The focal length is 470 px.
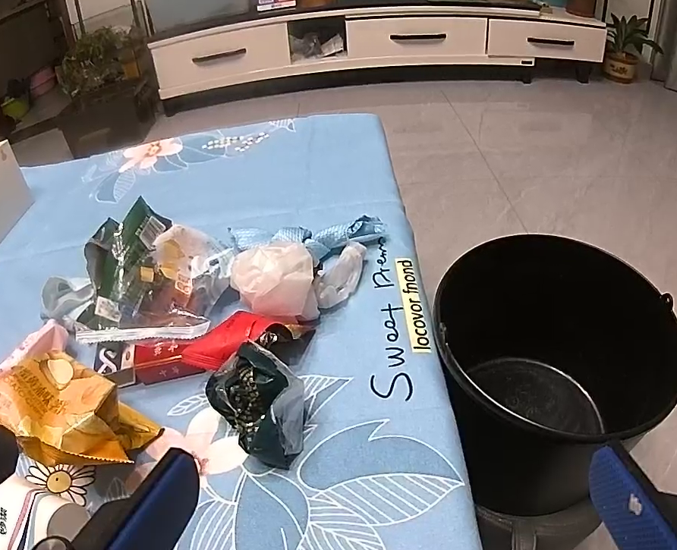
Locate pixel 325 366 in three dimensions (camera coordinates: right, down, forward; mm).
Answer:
(-10, 68, 344)

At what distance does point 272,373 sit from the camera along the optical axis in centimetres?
27.9

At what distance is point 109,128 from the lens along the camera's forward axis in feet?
5.666

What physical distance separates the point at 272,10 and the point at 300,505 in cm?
192.1

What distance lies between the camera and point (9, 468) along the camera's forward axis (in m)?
0.121

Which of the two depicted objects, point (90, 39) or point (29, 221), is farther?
point (90, 39)

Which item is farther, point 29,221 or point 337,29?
point 337,29

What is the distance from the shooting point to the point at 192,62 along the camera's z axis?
1.774m

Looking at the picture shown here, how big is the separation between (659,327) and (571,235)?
802mm

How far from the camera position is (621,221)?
1100 millimetres

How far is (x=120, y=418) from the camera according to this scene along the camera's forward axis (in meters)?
0.295

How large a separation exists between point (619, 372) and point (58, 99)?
3.556 metres

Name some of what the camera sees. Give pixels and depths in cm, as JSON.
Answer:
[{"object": "bucket", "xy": [556, 370], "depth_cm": 49.0}]

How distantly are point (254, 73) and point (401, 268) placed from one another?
1.705 meters

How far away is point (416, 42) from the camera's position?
1772 mm

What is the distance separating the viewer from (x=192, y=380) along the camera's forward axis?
1.140 ft

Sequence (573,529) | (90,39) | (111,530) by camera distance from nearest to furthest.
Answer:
(111,530)
(573,529)
(90,39)

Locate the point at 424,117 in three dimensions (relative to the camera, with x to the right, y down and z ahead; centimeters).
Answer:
(30.3, -58.5, 163.7)
